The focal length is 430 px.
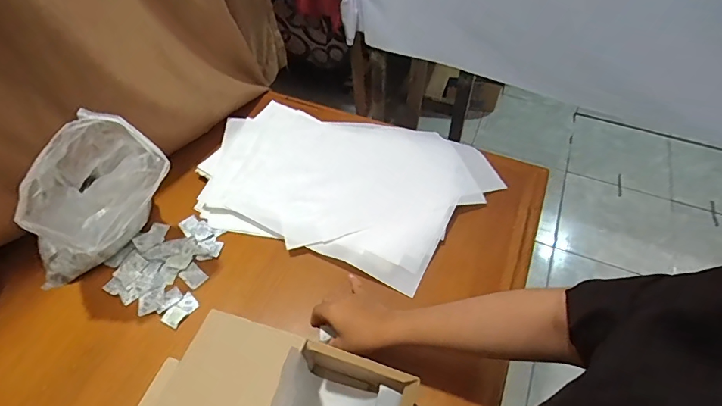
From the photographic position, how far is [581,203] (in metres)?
1.62

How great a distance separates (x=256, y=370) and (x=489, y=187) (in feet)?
1.59

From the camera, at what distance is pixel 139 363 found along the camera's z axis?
0.59m

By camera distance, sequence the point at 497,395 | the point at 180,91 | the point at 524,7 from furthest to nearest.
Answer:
1. the point at 524,7
2. the point at 180,91
3. the point at 497,395

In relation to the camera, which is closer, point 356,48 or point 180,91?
point 180,91

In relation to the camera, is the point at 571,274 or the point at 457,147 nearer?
the point at 457,147

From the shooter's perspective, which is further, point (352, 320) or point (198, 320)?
point (198, 320)

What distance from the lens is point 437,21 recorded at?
3.172 feet

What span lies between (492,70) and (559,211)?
2.639 ft

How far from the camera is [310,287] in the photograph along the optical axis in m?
0.65

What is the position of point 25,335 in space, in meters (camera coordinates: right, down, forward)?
(-0.470, 0.186, 0.606)

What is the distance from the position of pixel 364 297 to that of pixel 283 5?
1.45 metres

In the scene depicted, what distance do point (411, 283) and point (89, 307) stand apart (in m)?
0.47

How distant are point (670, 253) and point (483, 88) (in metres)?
0.88

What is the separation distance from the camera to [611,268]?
1.48 meters

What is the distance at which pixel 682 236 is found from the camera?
4.880 ft

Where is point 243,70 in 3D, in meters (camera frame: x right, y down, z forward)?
(-0.237, -0.266, 0.870)

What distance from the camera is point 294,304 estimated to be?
64.1 cm

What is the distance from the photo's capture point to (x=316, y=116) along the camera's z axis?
860 millimetres

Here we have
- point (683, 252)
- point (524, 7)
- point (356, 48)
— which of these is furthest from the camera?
point (683, 252)

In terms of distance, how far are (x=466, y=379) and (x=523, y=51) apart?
655 millimetres

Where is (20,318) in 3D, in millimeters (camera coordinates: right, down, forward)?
(-486, 165, 618)

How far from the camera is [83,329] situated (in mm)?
610
